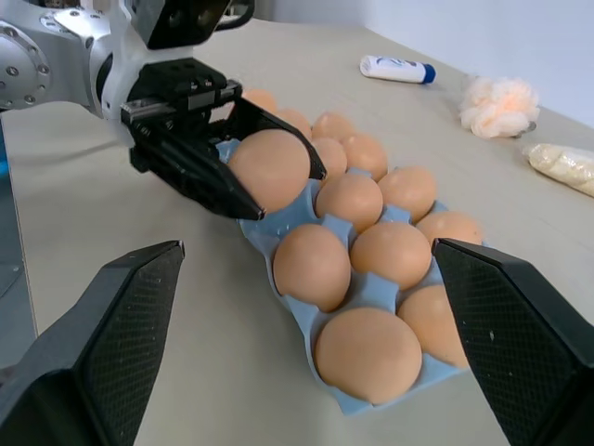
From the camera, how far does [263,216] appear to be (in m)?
0.176

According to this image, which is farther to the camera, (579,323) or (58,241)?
(58,241)

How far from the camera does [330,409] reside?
172 mm

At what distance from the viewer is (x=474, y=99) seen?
502mm

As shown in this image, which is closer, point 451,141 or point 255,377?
point 255,377

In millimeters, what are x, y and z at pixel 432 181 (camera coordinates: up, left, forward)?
(27, -106, 274)

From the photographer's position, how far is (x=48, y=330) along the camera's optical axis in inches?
2.40

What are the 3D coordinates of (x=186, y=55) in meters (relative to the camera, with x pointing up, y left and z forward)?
(0.095, 0.061, 0.215)

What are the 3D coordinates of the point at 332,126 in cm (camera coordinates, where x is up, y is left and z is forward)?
(8.2, -3.7, 33.1)

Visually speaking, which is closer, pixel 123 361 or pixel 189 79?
pixel 123 361

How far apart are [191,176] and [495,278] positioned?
14.0 cm

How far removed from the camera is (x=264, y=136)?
0.645 feet

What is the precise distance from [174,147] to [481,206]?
288mm

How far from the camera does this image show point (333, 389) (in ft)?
0.547

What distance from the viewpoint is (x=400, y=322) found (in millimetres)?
175

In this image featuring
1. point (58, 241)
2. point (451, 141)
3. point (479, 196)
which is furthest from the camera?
point (451, 141)

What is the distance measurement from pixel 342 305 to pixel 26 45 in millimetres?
240

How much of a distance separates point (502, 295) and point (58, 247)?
245 mm

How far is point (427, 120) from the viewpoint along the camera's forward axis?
503mm

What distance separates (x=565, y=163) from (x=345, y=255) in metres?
0.347

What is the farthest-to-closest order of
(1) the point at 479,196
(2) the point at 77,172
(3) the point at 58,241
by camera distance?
1. (1) the point at 479,196
2. (2) the point at 77,172
3. (3) the point at 58,241

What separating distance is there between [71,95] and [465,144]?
1.391 ft

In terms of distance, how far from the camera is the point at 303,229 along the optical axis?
0.204 metres
